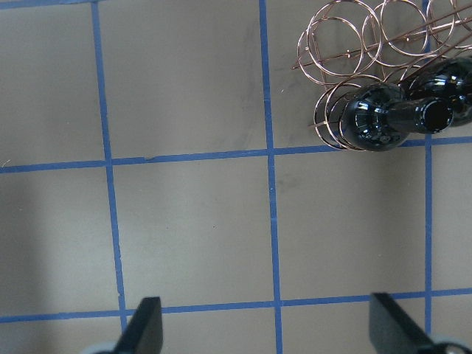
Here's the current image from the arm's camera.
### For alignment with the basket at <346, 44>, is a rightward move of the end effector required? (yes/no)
Yes.

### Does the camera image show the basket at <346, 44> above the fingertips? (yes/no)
Yes.

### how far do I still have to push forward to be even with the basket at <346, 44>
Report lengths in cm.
Around 35.5 centimeters forward.

